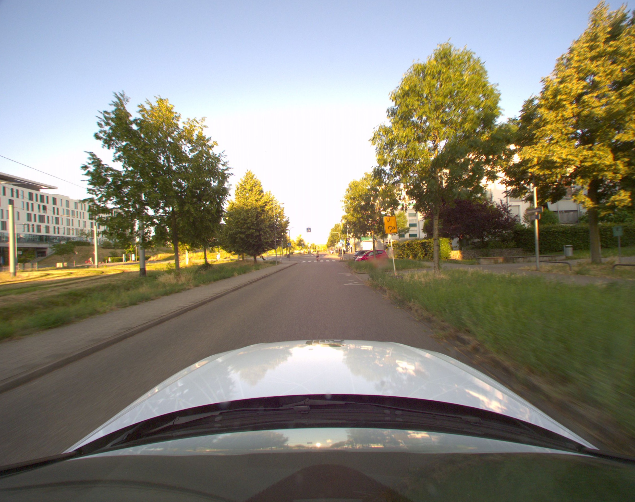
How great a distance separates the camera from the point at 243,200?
90.9 feet

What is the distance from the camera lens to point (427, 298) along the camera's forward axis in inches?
206

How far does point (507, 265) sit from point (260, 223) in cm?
2270

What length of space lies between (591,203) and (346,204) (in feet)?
46.4

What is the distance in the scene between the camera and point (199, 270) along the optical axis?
1842 cm

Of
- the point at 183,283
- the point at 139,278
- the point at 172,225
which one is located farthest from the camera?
the point at 139,278

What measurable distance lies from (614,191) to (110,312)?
1857cm

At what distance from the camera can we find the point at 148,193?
31.7 feet

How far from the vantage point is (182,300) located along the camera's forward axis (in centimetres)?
758

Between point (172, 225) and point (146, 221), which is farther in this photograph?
point (172, 225)

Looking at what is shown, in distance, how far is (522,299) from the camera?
14.1 feet

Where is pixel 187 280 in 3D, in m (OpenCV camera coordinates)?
(-6.53, 1.48, 11.58)

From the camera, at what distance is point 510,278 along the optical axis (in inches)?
300

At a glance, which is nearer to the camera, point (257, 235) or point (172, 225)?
point (172, 225)

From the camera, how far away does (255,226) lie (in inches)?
1077

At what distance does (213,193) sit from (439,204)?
10.2 metres

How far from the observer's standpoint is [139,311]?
626 cm

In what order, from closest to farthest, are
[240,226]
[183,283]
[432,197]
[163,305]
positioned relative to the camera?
[163,305]
[432,197]
[183,283]
[240,226]

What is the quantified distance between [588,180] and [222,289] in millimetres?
15547

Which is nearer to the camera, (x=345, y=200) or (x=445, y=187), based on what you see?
(x=445, y=187)

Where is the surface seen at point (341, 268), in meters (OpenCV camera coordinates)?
(1.71, 1.62, 21.13)

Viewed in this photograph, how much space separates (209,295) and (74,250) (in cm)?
5217

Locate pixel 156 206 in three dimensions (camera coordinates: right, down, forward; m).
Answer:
(-6.59, -1.71, 9.49)
